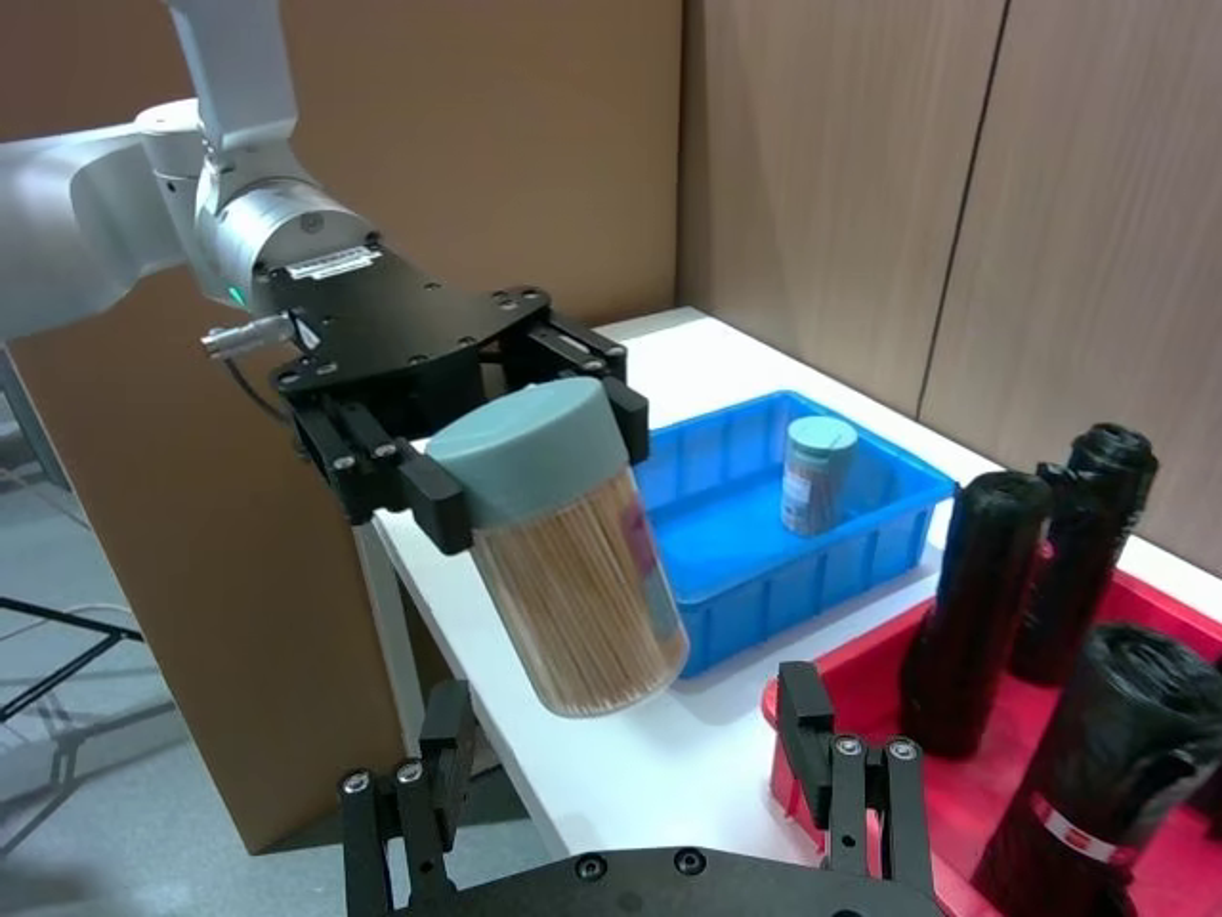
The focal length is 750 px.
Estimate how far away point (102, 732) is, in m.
1.221
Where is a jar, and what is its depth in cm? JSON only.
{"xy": [566, 554], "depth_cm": 18.1}
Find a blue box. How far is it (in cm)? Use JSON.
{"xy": [749, 577], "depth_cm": 43.2}
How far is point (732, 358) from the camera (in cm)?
85.3
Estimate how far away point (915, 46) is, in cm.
61.4
